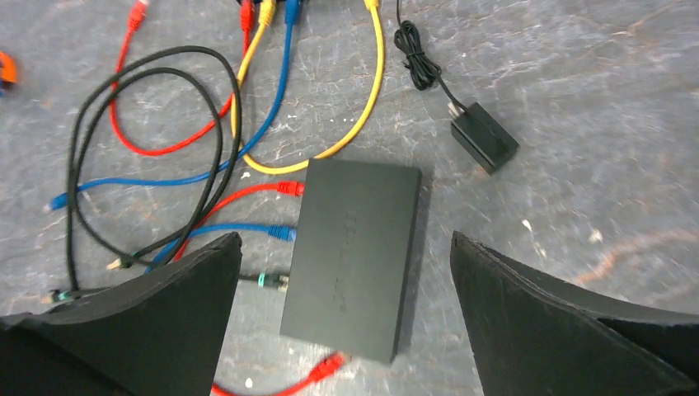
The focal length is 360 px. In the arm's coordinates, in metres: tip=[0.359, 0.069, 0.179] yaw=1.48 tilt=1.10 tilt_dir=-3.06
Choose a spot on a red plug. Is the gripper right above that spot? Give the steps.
Red plug: at (287, 187)
Going straight down, the gripper lands at: (402, 252)
Offset right in the image ≈ -0.109 m
Offset up in the image ≈ 0.061 m
Image right, in the arm's axes = (cos(yaw), sin(yaw)) = (cos(1.48), sin(1.48)) = (0.091, 0.996)
Image up, in the arm's axes = (-sin(yaw), cos(yaw)) = (-0.996, 0.091)
Move = offset right * image right + offset up * image up = -0.109 * (0.091, 0.996) + 0.061 * (-0.996, 0.091) = (-0.071, -0.103) m
Goal = tip + move = (0.359, 0.069) + (-0.071, -0.103) = (0.288, -0.034) m
Length of the move = sqrt((-0.071)^2 + (-0.103)^2) = 0.125 m
Lined up (within 0.02 m)? 0.125 >= 0.02, so no
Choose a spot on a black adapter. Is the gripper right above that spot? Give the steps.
Black adapter: at (479, 134)
Going straight down, the gripper lands at: (402, 252)
Offset right in the image ≈ 0.062 m
Offset up in the image ≈ 0.088 m
Image right, in the arm's axes = (cos(yaw), sin(yaw)) = (cos(1.48), sin(1.48)) = (0.091, 0.996)
Image up, in the arm's axes = (-sin(yaw), cos(yaw)) = (-0.996, 0.091)
Move = offset right * image right + offset up * image up = 0.062 * (0.091, 0.996) + 0.088 * (-0.996, 0.091) = (-0.082, 0.070) m
Goal = tip + move = (0.359, 0.069) + (-0.082, 0.070) = (0.277, 0.139) m
Length of the move = sqrt((-0.082)^2 + 0.070^2) = 0.108 m
Lined up (within 0.02 m)? 0.108 >= 0.02, so no
